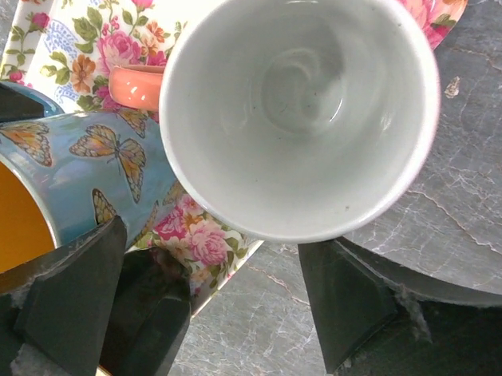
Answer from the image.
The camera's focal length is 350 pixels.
L/R of the floral tray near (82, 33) w.r.t. gripper = Left
L/R of the pink handle w.r.t. gripper = Left
L/R of the cup near (35, 174) w.r.t. gripper = Left
the pink handle forward separation from the gripper tips along the approach axis = 3 cm
